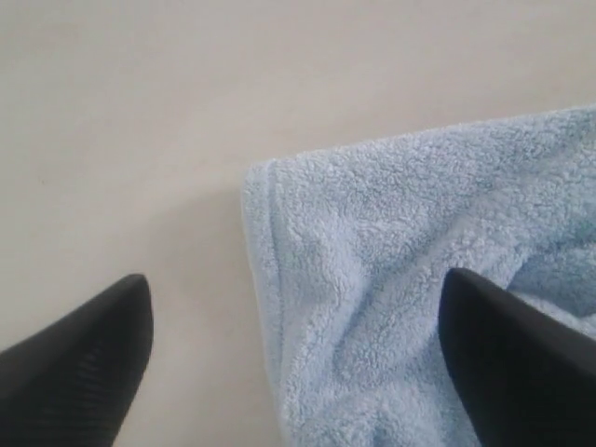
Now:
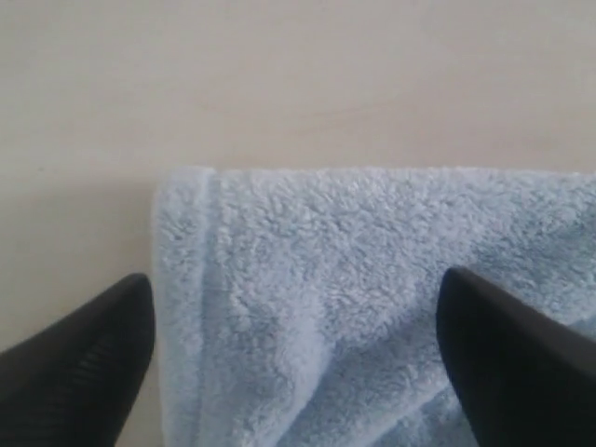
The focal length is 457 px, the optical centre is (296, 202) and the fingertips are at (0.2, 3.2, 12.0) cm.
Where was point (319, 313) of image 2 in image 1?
[355, 240]
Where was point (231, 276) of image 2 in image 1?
[286, 213]
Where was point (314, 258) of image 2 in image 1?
[342, 199]
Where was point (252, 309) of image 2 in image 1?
[303, 236]
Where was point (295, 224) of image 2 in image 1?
[323, 174]
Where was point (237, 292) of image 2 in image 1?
[291, 224]
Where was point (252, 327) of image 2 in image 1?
[305, 249]
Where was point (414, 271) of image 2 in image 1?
[424, 203]
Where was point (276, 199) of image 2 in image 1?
[310, 163]
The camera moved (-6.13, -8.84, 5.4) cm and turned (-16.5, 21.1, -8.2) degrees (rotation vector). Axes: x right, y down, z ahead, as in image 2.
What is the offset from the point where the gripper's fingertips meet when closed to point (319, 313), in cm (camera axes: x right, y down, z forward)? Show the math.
Same point in image 1: (355, 240)
Lens distortion: small
With the camera's turn undone = (355, 240) rotated by (16.5, -21.1, 8.2) degrees = (187, 101)
Parallax in y = 101 - 313 = -212 px
Pixels from centre = 101 - 202 = -101 px
Depth = (focal length · move down - pixels from centre · move ahead) / parallax = (457 · (-8.84) - (-101) · 5.4) / (-212) = (-4039.88 - (-545.4)) / (-212) = -3494.48 / (-212) = 16.5 cm
Right of the camera = (x - centre x) · depth / focal length = (319 - 296) · 16.5 / 457 = 0.8 cm
Down from the camera = (y - centre y) · depth / focal length = (313 - 202) · 16.5 / 457 = 4.0 cm
Offset = (right, down, depth) - fingertips = (0.8, 4.0, 16.5) - (0.2, 3.2, 12.0) = (0.6, 0.8, 4.5) cm
Would the fingertips close on that exact spot? no
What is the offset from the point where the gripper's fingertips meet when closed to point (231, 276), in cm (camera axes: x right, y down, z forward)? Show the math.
Same point in image 1: (286, 213)
Lens distortion: small
With the camera's turn undone = (286, 213) rotated by (16.5, -21.1, 8.2) degrees = (112, 58)
Parallax in y = 58 - 276 = -218 px
Pixels from centre = 58 - 202 = -144 px
Depth = (focal length · move down - pixels from centre · move ahead) / parallax = (457 · (-8.84) - (-144) · 5.4) / (-218) = (-4039.88 - (-777.6)) / (-218) = -3262.28 / (-218) = 15.0 cm
Right of the camera = (x - centre x) · depth / focal length = (231 - 296) · 15.0 / 457 = -2.1 cm
Down from the camera = (y - centre y) · depth / focal length = (276 - 202) · 15.0 / 457 = 2.4 cm
Offset = (right, down, depth) - fingertips = (-2.1, 2.4, 15.0) - (0.2, 3.2, 12.0) = (-2.3, -0.8, 3.0) cm
Would the fingertips close on that exact spot? no
